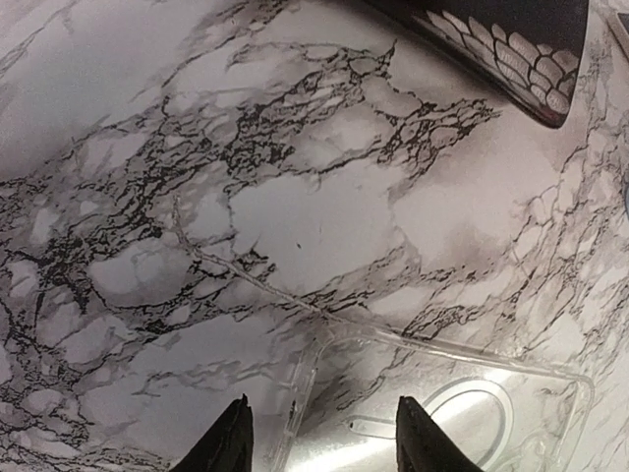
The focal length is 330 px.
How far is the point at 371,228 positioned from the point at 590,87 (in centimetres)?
18.4

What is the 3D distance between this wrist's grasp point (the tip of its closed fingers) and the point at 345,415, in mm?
23

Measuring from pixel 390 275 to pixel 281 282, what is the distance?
39 millimetres

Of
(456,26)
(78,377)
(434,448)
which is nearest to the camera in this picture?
(434,448)

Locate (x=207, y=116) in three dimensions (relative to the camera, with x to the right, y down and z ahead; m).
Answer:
(-0.042, -0.047, 0.112)

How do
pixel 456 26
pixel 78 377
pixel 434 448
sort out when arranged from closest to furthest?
pixel 434 448 < pixel 78 377 < pixel 456 26

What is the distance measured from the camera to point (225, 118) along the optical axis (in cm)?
11.3

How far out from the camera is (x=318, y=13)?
12.2 cm

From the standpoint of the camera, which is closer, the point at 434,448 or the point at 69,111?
the point at 434,448

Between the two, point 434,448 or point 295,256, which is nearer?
point 434,448

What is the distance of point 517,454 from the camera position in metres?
0.12

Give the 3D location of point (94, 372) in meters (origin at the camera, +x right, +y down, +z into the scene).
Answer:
(-0.085, 0.049, 0.099)

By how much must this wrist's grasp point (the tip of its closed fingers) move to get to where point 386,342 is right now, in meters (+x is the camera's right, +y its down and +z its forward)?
(0.023, -0.017, 0.023)

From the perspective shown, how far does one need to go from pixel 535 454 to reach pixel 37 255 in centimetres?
24.8

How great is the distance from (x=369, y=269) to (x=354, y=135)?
0.05m

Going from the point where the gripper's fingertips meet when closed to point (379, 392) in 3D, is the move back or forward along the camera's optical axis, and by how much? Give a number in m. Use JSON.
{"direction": "forward", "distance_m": 0.021}

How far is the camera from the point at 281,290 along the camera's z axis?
112 mm

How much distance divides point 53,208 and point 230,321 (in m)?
0.08

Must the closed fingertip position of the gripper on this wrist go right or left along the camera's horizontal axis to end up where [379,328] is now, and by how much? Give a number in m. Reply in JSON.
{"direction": "right", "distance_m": 0.020}

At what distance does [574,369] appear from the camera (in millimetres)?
130

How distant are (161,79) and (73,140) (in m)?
0.04

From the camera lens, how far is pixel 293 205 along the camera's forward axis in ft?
0.38

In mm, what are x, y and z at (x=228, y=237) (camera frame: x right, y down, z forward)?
(-31, -2, 110)

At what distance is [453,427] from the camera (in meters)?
0.12

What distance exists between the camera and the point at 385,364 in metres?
0.12

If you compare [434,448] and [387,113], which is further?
[387,113]

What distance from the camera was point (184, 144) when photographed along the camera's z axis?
0.11 m
